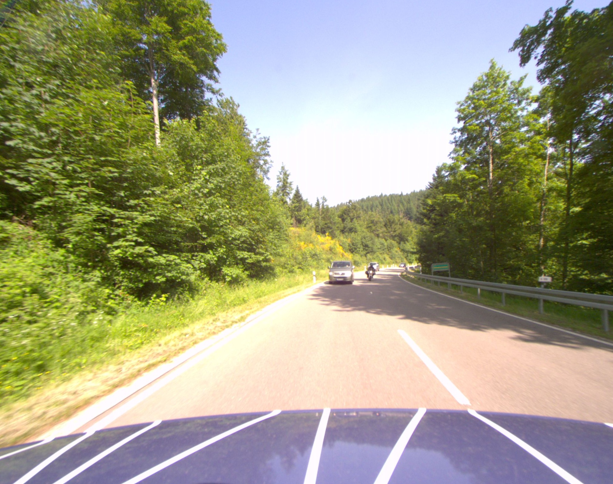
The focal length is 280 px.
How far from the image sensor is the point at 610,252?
9.79m

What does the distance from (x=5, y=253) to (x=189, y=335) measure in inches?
218

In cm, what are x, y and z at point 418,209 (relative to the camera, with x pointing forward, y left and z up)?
(4755, -1932, 552)

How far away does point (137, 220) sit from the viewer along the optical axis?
9.37 meters

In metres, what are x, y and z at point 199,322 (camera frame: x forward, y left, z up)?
(9.27, 3.44, -2.64)

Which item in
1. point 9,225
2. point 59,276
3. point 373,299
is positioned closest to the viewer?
point 59,276

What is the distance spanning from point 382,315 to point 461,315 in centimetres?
250

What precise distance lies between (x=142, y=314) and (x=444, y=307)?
10.2 metres

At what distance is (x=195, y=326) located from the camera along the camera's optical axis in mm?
8732

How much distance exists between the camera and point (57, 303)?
6.77 meters

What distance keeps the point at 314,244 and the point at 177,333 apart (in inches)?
1853

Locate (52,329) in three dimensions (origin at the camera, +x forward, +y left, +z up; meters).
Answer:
(5.60, 4.77, -1.67)

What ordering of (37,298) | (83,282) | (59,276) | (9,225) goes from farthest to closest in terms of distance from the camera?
(9,225) > (59,276) > (83,282) > (37,298)

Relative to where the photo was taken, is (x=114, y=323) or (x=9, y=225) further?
(x=9, y=225)

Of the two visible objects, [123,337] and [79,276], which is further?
[79,276]

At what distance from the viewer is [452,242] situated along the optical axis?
80.5ft

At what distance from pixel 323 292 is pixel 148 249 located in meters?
9.94

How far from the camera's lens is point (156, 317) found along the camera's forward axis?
28.1ft

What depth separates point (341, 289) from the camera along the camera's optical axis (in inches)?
731

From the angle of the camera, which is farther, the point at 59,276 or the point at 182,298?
the point at 182,298

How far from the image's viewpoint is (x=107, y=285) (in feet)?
28.4

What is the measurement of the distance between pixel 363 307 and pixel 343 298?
3151 mm

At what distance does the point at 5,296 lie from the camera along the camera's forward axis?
6.72m
